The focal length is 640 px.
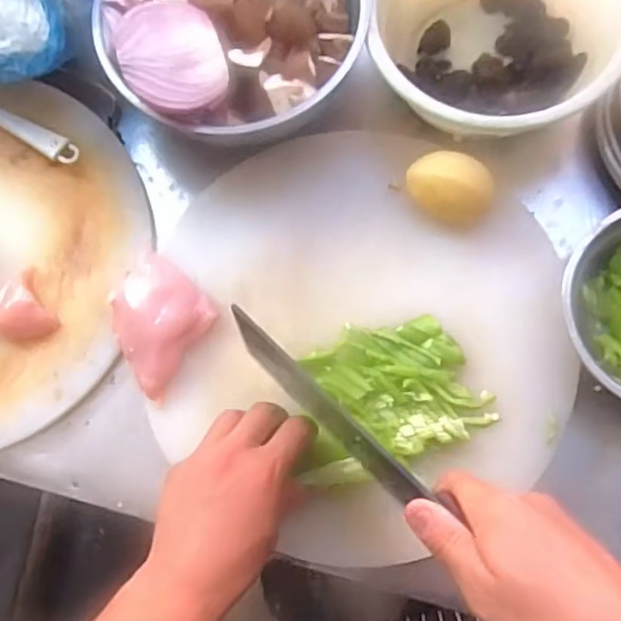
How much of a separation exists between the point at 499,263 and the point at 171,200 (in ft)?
1.007

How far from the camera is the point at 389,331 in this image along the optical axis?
535 millimetres

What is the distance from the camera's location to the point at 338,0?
0.577 metres

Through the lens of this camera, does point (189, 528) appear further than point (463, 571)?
Yes

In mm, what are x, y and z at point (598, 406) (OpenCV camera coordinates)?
(234, 79, 520)

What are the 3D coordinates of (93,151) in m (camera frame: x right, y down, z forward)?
(-0.205, -0.150, 0.598)

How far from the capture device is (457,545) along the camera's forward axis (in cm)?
35.1

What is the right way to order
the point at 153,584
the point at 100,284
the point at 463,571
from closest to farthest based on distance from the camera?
the point at 463,571 < the point at 153,584 < the point at 100,284

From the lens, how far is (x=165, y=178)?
61.0cm

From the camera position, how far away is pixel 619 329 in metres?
0.539

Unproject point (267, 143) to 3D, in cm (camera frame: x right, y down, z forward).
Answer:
(-4.0, -15.5, 59.0)

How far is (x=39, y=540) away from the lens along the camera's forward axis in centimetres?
117.1

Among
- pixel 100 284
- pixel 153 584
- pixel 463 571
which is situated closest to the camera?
pixel 463 571

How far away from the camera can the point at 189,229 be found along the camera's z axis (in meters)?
0.588

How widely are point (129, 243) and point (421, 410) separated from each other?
0.987 ft

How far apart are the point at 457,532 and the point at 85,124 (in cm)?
48.9

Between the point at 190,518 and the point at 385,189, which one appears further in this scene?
the point at 385,189

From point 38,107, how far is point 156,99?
166mm

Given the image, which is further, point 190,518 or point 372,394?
point 372,394

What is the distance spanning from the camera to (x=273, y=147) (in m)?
0.596

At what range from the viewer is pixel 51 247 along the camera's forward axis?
56.7 cm

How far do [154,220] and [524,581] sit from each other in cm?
43.3

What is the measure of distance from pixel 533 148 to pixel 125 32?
370 millimetres
